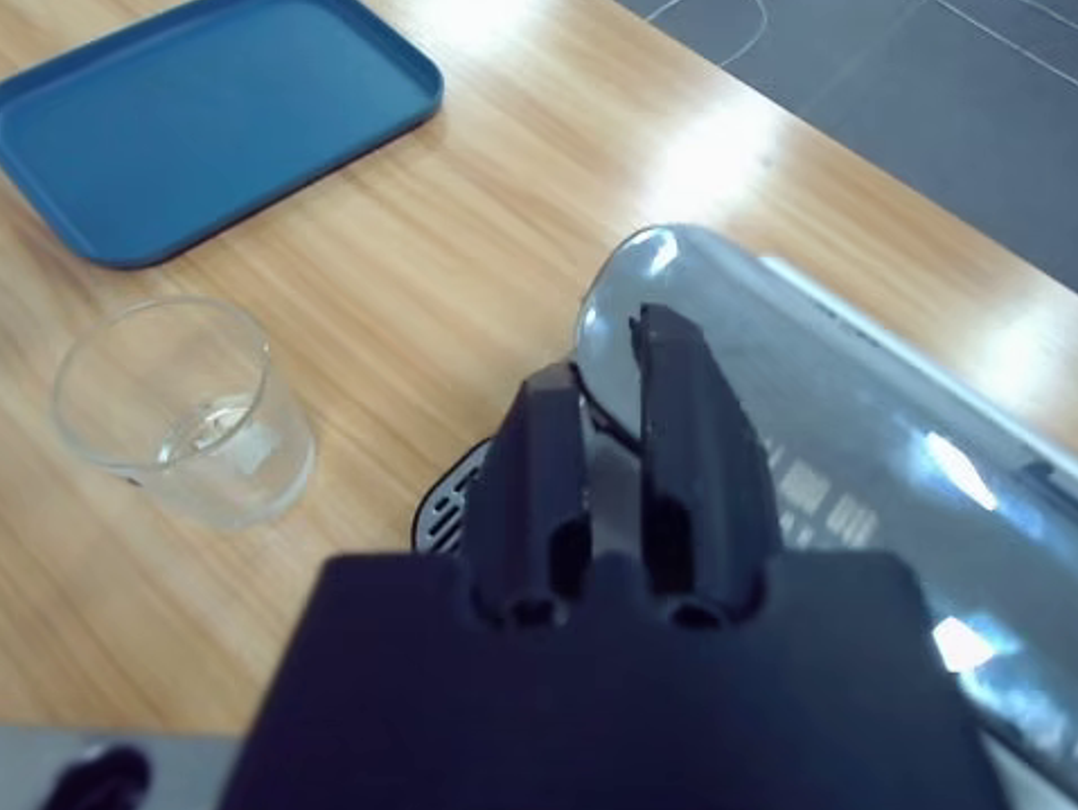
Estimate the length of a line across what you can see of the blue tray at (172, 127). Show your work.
Actual size ≈ 22.6 cm
Edges: (27, 198), (382, 20)
Apparent size = √((382 - 27)² + (198 - 20)²) = 397 px
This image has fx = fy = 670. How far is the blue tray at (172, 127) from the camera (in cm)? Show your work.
Distance from the camera = focal length × actual size / apparent size = 670 × 22.6 / 397 = 38.1 cm
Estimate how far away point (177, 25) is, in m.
0.411
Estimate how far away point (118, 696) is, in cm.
25.6
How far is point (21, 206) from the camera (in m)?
0.342
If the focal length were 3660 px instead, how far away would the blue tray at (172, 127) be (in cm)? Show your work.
Distance from the camera = focal length × actual size / apparent size = 3660 × 22.6 / 397 = 208.4 cm
